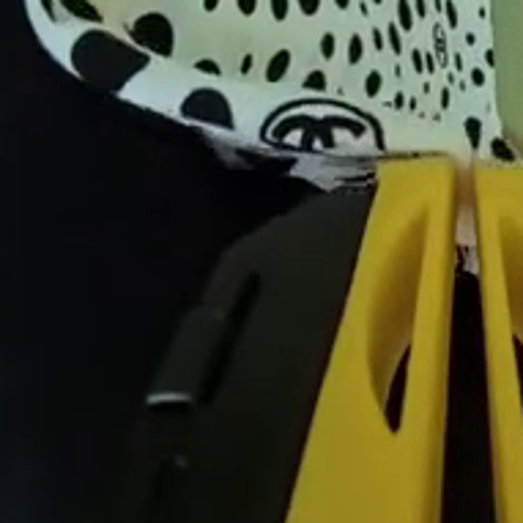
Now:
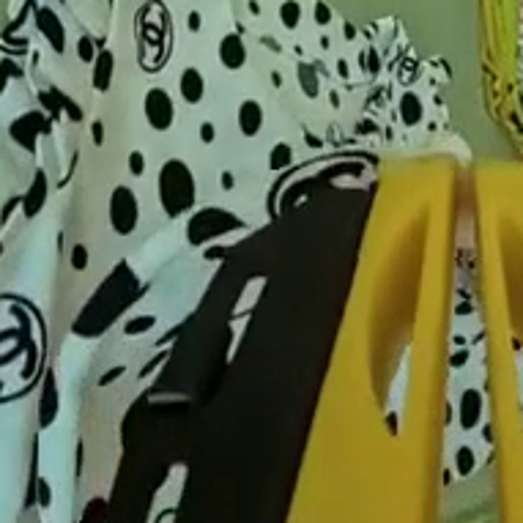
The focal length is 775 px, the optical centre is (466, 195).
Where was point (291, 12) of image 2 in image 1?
out of view
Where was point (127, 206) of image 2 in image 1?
out of view
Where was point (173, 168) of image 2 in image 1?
out of view
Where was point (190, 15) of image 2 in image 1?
out of view
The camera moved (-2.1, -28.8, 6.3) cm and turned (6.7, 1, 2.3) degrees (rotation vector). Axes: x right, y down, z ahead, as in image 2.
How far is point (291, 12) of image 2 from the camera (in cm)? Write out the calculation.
Same point in image 1: out of view, so can't triangulate
Depth ≈ 49.1 cm
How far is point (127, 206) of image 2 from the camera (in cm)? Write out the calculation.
Same point in image 1: out of view, so can't triangulate
Depth ≈ 32.6 cm
